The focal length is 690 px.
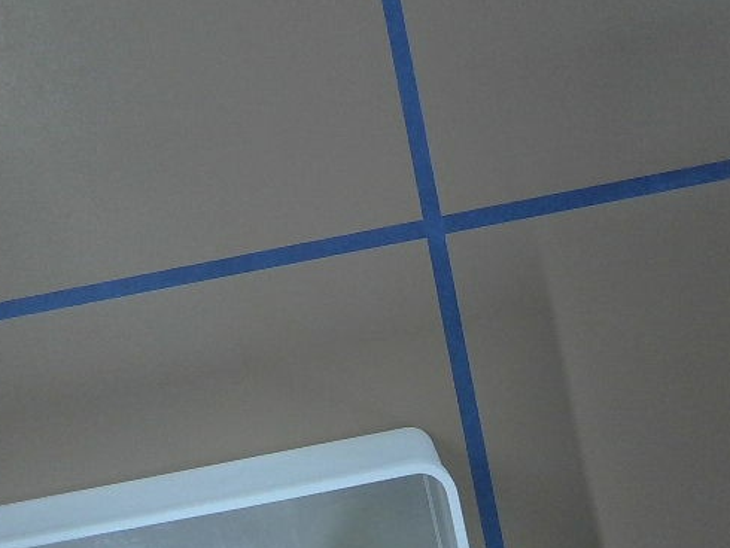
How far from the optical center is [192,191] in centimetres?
38.5

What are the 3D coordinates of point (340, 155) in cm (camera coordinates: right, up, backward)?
(-1.3, 6.5, -37.9)

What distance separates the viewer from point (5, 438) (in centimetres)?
39.5

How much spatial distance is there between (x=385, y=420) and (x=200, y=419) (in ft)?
0.34

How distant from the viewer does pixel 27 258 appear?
0.39 m

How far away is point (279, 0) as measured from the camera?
379mm

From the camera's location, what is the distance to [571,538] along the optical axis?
37.4cm

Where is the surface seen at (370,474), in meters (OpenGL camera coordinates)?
(0.002, -0.082, -0.281)

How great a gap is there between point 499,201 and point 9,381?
295 mm

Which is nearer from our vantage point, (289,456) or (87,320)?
(289,456)

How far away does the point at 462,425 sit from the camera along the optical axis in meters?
0.38

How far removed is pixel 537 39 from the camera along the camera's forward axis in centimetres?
37.0

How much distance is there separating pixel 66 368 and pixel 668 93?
362 millimetres

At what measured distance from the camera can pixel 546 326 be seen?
37.3cm

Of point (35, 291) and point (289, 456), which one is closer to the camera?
point (289, 456)

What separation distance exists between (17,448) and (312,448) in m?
0.17

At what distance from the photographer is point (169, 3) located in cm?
38.4

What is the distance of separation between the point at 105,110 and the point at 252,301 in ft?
0.44

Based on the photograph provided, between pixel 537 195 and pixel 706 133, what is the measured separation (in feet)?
0.30

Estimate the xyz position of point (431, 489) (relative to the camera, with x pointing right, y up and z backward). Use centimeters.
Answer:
(3.6, -11.7, -37.6)
